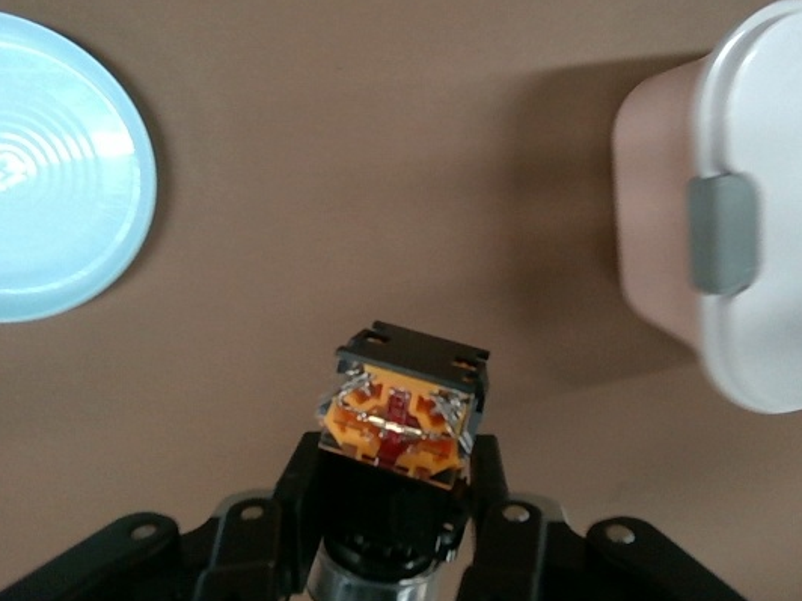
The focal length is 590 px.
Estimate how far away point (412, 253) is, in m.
0.434
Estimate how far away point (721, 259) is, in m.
0.312
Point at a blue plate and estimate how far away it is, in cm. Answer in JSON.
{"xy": [21, 184], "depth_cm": 36.4}
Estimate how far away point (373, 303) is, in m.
0.434
